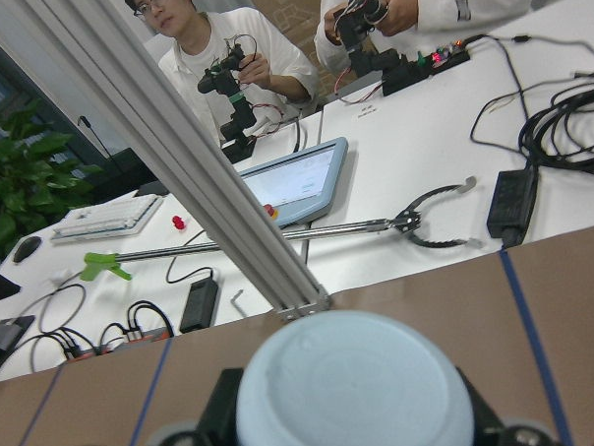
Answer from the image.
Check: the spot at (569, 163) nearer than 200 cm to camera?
Yep
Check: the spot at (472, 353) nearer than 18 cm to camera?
Nope
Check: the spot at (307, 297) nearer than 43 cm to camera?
Nope
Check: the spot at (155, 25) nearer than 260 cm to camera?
Yep
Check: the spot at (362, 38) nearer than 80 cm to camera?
Nope
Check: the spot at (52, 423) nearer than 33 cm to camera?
Nope
